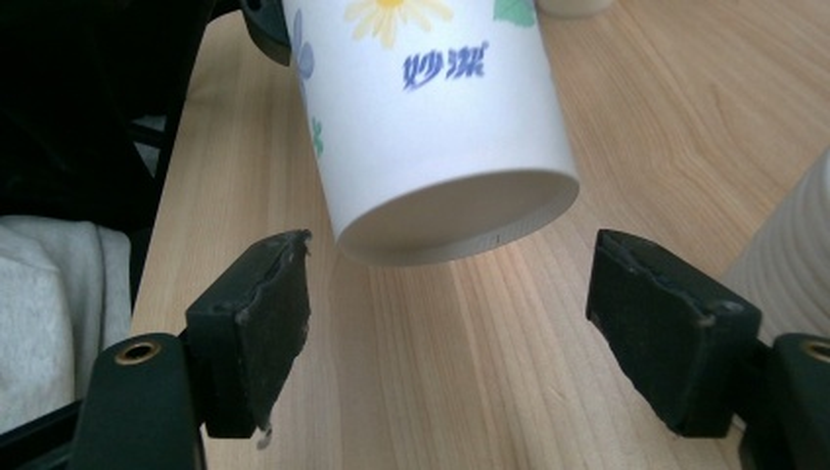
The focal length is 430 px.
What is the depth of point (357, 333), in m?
0.202
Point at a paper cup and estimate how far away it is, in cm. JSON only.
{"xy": [447, 171], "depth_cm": 8.1}
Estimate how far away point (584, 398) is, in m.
0.167
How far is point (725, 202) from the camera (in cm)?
20.2
